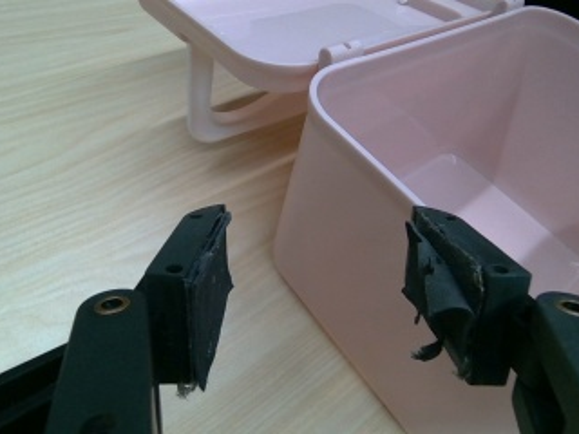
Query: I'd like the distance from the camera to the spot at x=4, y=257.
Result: Around 218 millimeters.
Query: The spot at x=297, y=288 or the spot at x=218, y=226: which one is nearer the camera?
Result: The spot at x=218, y=226.
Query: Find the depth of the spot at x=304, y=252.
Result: Around 204 millimeters.
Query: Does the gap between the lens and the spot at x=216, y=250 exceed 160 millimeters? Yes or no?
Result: No.
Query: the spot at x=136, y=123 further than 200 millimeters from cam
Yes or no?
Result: Yes.
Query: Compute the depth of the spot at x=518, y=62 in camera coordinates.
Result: Around 269 millimeters.
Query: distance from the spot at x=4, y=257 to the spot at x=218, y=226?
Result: Around 192 millimeters.
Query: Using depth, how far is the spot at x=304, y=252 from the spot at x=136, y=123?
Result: Around 180 millimeters.
